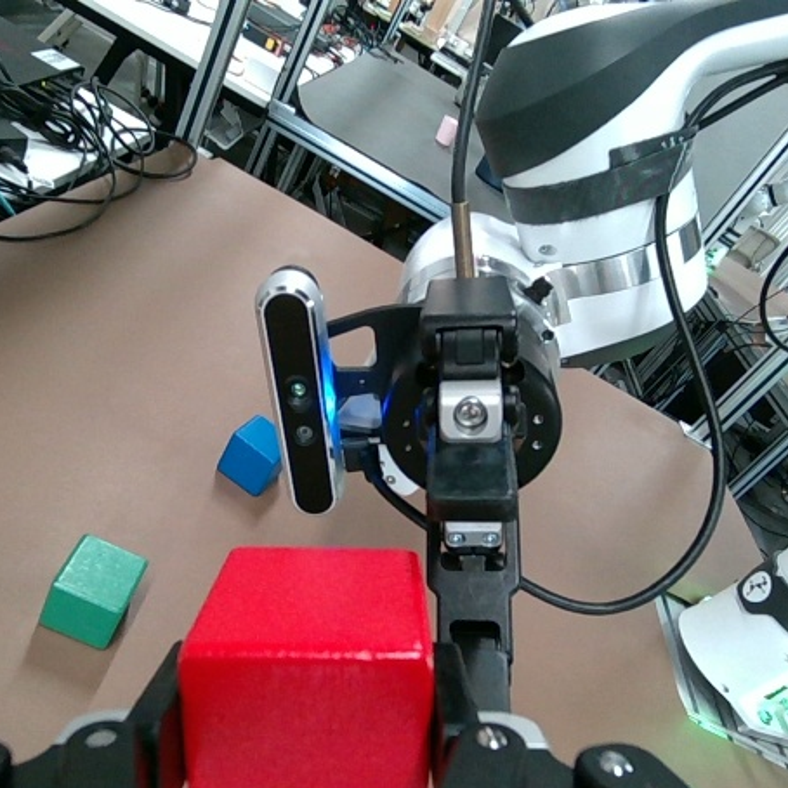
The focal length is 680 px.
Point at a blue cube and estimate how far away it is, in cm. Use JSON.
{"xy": [249, 464], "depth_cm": 65.8}
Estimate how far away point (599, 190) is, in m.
0.342
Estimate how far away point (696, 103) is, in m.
0.352
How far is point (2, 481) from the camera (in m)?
0.555
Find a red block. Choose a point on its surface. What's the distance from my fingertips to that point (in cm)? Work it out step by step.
Where the fingertips would meet: at (313, 678), depth ≈ 16.4 cm
Red block: at (306, 651), depth ≈ 13.2 cm
Forward = object depth - fingertip depth = 13.2 - 16.4 = -3.2 cm
Right of the fingertips ≈ 0.1 cm
Down from the fingertips ≈ -1.8 cm
Distance = sqrt(forward^2 + right^2 + down^2) = sqrt((-3.2)^2 + 0.1^2 + (-1.8)^2) = 3.7 cm
